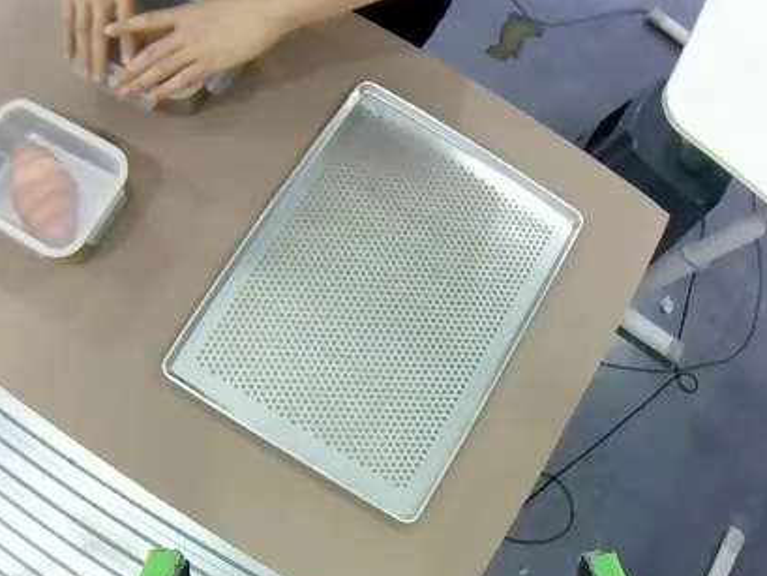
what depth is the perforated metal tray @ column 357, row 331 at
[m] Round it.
Maybe 0.71 metres.

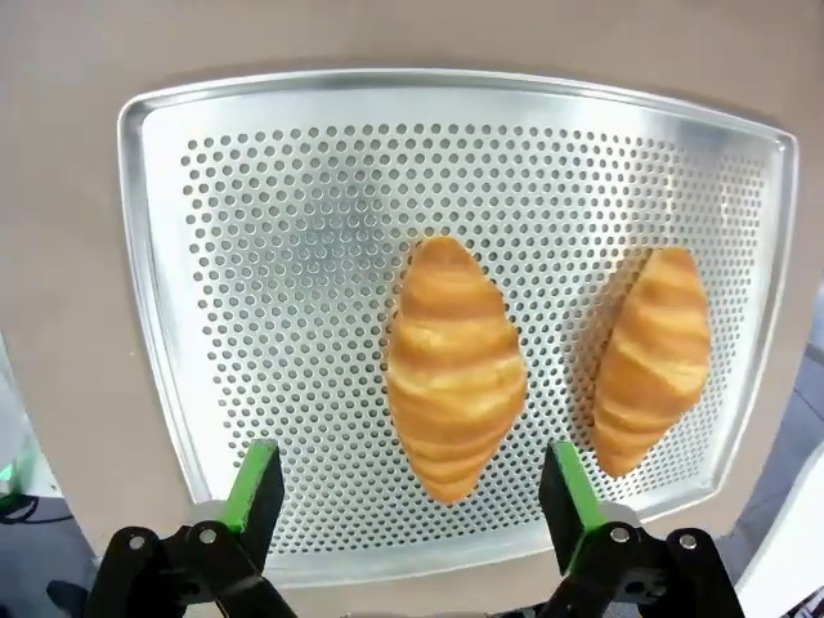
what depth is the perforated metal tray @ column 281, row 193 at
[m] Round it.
Maybe 0.20 metres.

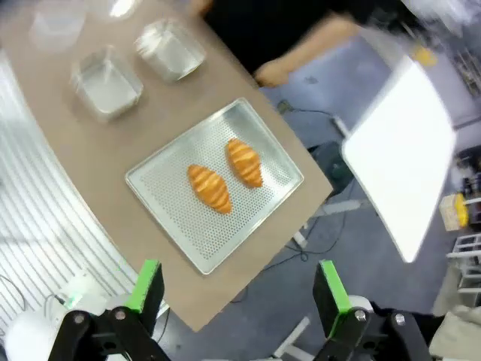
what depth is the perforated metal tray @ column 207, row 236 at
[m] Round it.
Maybe 0.66 metres.

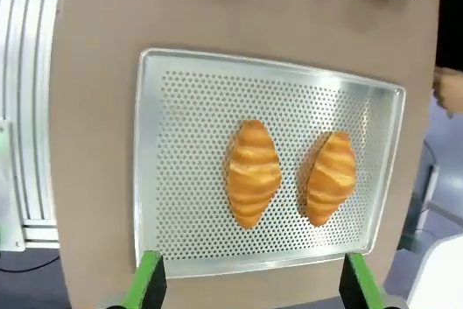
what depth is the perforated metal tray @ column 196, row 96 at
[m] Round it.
Maybe 0.38 metres.

